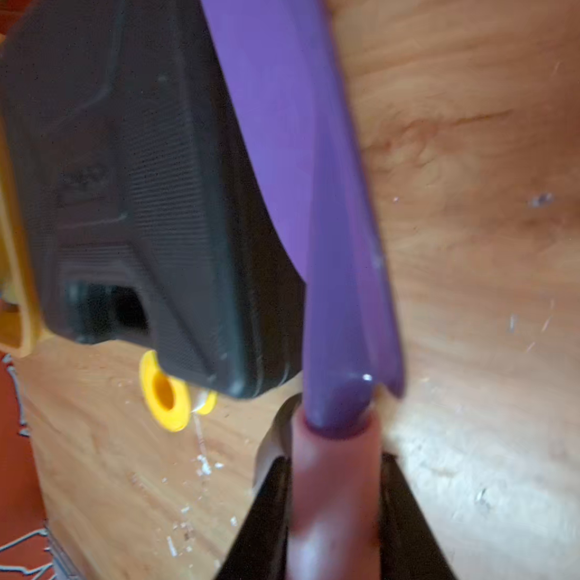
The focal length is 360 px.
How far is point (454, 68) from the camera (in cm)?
13.0
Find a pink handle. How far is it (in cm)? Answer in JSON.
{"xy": [332, 566], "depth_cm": 6.9}
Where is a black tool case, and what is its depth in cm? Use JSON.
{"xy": [163, 269], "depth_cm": 15.1}
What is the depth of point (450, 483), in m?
0.162
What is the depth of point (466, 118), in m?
0.131
